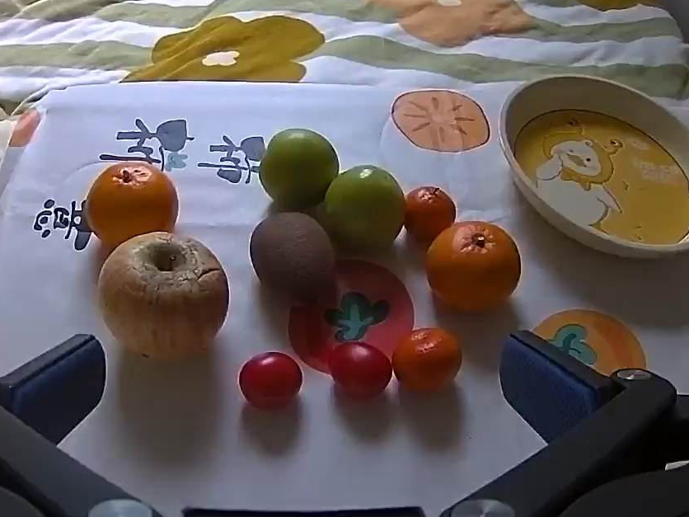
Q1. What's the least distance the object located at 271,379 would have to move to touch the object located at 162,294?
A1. ~2.1 centimetres

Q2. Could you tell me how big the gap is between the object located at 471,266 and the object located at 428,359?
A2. ~2.7 centimetres

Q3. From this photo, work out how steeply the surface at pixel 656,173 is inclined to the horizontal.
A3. ~4 deg

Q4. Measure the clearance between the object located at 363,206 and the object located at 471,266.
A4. ~2.9 centimetres

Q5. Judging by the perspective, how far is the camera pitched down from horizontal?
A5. ~52 deg

